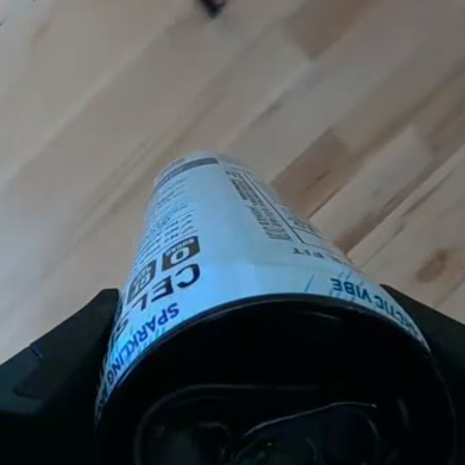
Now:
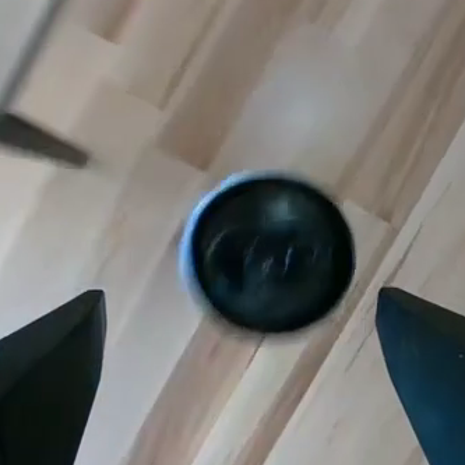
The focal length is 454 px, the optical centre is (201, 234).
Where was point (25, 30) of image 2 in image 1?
out of view
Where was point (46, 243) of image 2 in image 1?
[159, 74]
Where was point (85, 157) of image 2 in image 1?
[219, 9]
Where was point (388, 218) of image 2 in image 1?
[435, 152]
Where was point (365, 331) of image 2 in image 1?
[387, 237]
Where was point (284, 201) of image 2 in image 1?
moved
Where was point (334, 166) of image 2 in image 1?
[412, 94]
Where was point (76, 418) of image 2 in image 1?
on the gripper
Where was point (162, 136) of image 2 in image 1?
[289, 15]
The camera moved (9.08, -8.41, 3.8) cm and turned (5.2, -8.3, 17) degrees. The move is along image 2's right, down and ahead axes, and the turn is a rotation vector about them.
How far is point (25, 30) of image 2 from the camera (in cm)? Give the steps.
In image 1: out of view, so can't triangulate
Depth by eye ≈ 28.6 cm
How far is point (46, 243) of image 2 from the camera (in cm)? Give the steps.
In image 1: (159, 74)
Lens distortion: small
With the camera's turn undone = (159, 74) rotated by (-5.2, 8.3, -17) degrees = (187, 129)
Disparity in x = 187 − 46 = 141 px
Pixels from centre = 187 − 201 = -14 px
Depth = (focal length × move right − pixels from centre × move ahead) / disparity = (454 × 9.08 − (-14) × 3.8) / 141 = (4122.32 − (-53.2)) / 141 = 4175.52 / 141 = 29.6 cm
